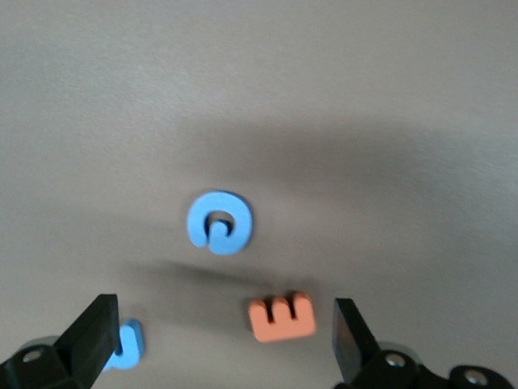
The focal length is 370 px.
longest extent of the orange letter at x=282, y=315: 3 cm.
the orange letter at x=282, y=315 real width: 2 cm.
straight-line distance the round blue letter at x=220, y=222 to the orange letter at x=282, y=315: 6 cm.
